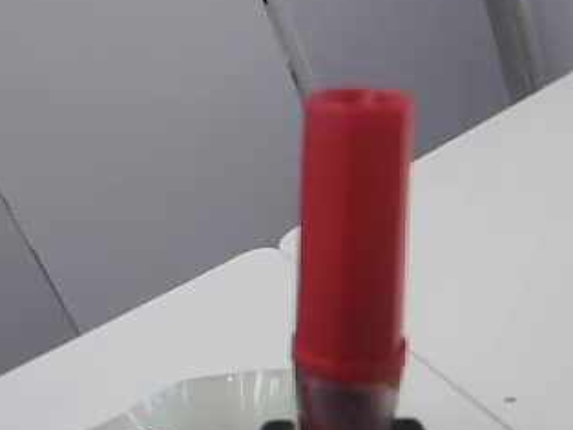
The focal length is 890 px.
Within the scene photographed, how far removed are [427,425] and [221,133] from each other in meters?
0.80

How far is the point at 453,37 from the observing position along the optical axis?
136.7 centimetres

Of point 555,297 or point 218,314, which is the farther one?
point 218,314

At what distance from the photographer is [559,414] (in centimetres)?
45.6

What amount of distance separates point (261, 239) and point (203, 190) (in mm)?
113

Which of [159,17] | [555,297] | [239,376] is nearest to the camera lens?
[239,376]

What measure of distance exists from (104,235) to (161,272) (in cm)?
9.4

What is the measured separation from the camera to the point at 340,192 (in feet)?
0.32

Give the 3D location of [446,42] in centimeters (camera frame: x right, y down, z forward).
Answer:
(24.3, -26.1, 136.2)

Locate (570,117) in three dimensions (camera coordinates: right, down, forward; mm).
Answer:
(255, -88, 796)

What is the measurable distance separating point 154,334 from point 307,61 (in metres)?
0.63

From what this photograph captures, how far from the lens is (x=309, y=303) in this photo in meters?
0.10

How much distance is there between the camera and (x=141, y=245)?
1.26 metres

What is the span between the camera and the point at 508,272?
59.9 cm

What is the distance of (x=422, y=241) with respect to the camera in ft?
2.26

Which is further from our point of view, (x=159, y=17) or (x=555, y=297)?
(x=159, y=17)

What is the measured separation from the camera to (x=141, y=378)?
65.5 cm
